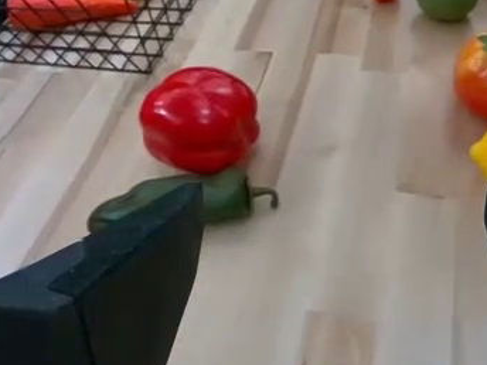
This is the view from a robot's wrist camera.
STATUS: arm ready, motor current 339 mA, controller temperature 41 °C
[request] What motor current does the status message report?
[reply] The reported motor current is 339 mA.
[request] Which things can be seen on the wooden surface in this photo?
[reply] Red and green peppers, a black wire basket, and other colourful round items
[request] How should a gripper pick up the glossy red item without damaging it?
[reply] Gently, around its sides, without squeezing hard
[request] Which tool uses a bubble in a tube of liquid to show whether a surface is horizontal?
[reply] A spirit level
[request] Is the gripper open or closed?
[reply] Open
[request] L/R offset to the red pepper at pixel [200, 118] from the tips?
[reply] It's 8.4 cm to the left.
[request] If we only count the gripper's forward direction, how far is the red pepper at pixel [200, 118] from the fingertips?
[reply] Around 20.6 cm to go.
